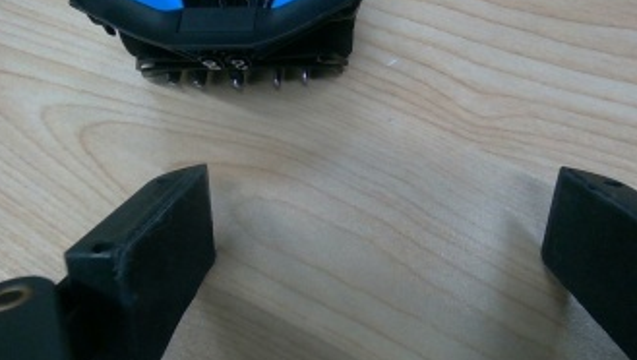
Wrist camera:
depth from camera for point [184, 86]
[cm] 12.8 cm
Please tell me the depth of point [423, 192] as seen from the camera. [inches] 4.3 in
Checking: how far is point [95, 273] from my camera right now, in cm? 6.1 cm
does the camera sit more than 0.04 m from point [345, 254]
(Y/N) Y
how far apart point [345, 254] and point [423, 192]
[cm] 2.6 cm
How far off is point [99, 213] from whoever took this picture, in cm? 11.1 cm
